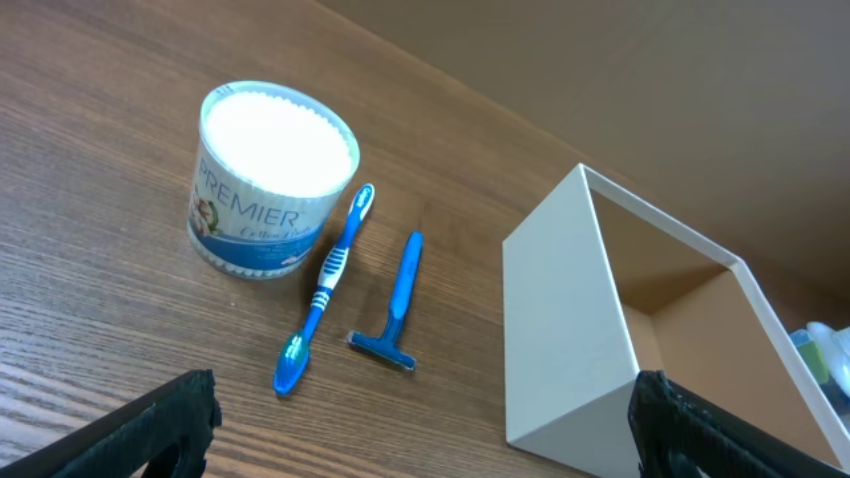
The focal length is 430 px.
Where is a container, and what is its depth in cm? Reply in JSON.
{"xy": [255, 226], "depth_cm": 21.7}
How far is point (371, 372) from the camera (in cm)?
25.1
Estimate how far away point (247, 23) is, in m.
0.42
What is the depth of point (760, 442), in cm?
6.3
